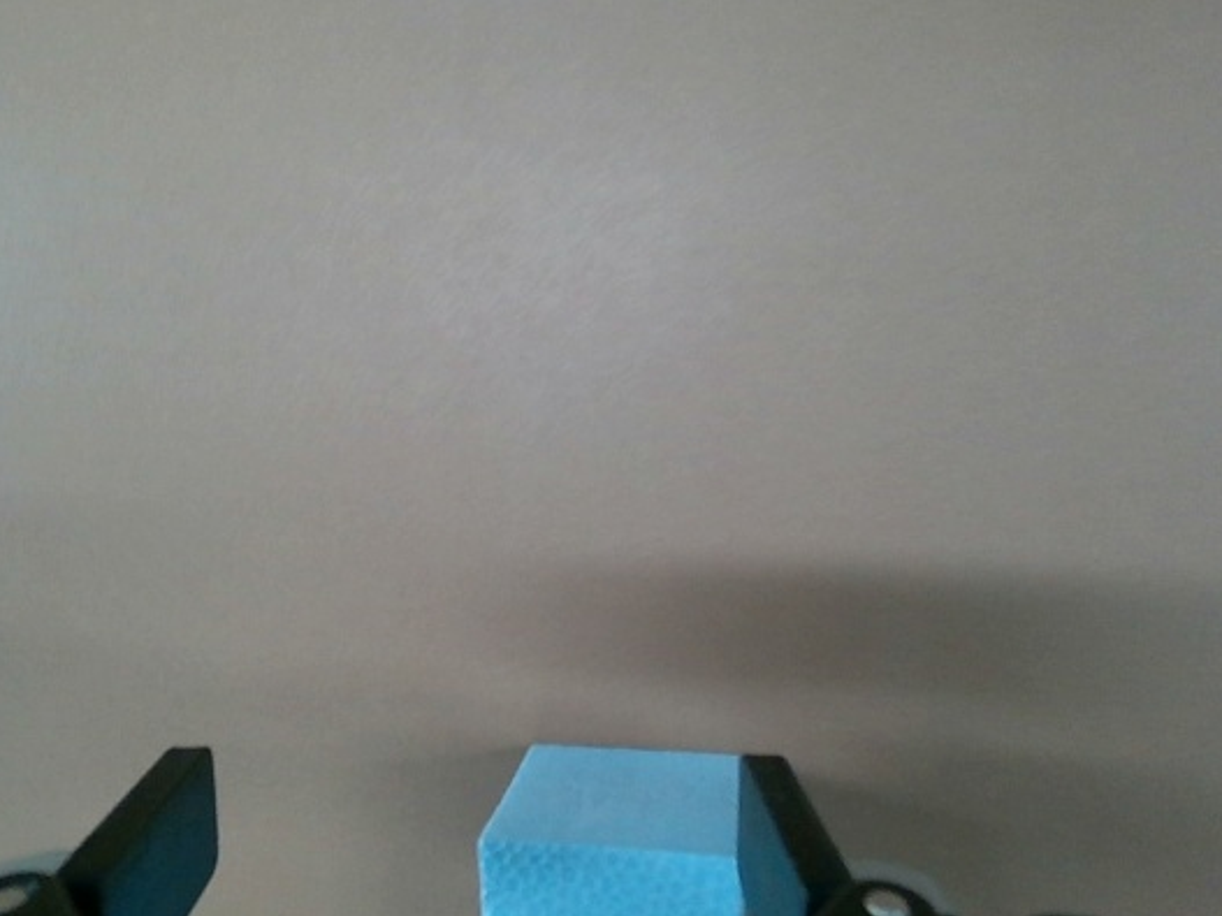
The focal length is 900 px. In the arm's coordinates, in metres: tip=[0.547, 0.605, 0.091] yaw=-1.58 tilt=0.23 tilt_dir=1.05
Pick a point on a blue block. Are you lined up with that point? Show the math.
Blue block: pixel (613, 873)
Going straight down, the gripper lands at: (570, 652)
Gap right in the picture ≈ 0.018 m
Gap up in the picture ≈ -0.035 m
Picture right, in the arm's axes = (cos(yaw), sin(yaw)) = (cos(-1.58), sin(-1.58)) = (-0.009, -1.000)
Picture up, in the arm's axes = (-sin(yaw), cos(yaw)) = (1.000, -0.009)
Move = gap right * picture right + gap up * picture up = 0.018 * (-0.009, -1.000) + (-0.035) * (1.000, -0.009) = (-0.035, -0.018) m
New position = tip + move = (0.547, 0.605) + (-0.035, -0.018) = (0.512, 0.587) m
Distance to move = sqrt((-0.035)^2 + (-0.018)^2) = 0.039 m
Lined up (within 0.02 m)? 0.039 >= 0.02, so no
